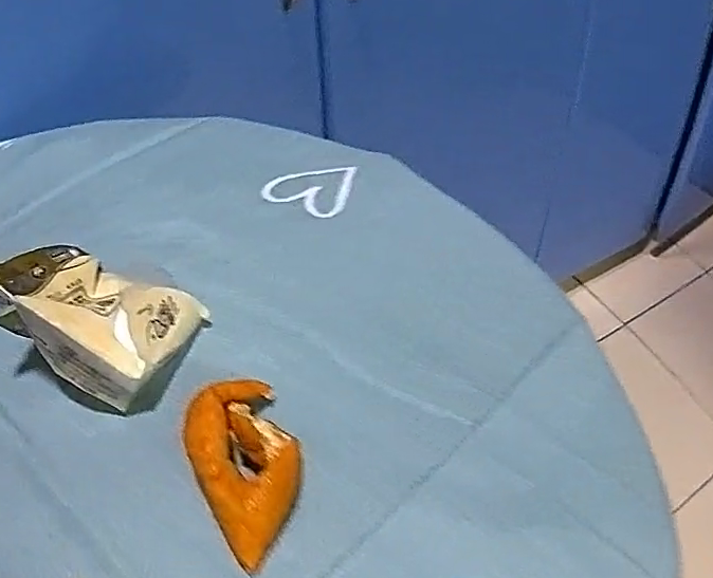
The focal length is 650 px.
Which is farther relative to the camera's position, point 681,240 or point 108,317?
point 681,240

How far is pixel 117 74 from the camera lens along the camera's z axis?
0.446 meters

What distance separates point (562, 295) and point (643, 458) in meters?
0.084

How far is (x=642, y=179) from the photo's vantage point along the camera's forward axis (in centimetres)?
104.9

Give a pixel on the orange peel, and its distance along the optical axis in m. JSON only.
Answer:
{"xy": [247, 468], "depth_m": 0.207}

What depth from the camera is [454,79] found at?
2.159 feet

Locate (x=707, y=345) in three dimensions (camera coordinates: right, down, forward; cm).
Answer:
(65.2, 6.8, 108.0)

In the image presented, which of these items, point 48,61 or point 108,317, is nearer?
point 108,317

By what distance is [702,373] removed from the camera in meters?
1.032

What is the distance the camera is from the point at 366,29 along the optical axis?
0.556 meters

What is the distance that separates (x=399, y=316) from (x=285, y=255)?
0.061m

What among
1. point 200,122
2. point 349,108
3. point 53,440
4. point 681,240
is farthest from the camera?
point 681,240

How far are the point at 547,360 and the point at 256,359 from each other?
0.113 metres

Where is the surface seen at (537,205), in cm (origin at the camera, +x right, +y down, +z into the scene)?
(25.9, -12.6, 90.3)

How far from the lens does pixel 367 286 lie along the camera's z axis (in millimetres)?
273

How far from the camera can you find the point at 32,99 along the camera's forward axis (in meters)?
0.415

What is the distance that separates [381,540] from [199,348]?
10.5 centimetres

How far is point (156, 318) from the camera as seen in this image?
0.234 metres
